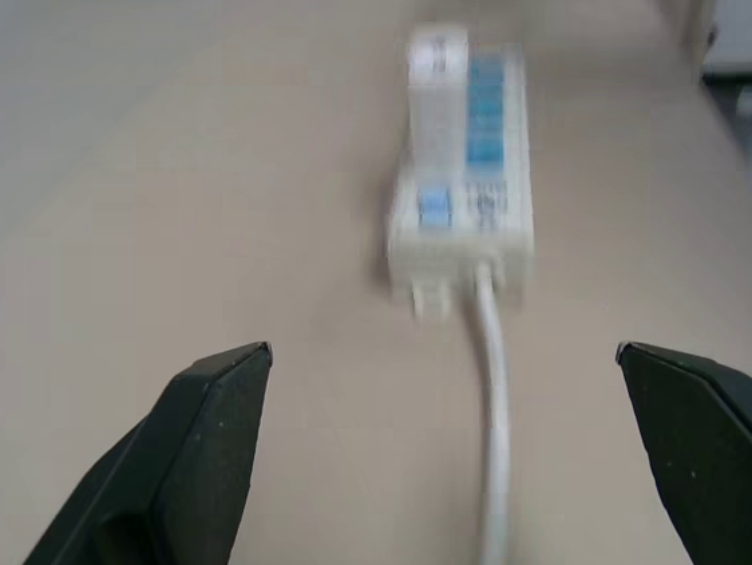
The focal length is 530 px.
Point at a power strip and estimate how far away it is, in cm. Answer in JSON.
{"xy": [463, 201], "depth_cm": 20.6}
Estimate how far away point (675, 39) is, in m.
0.358
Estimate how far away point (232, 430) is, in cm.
8.0
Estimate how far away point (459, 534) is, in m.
0.150
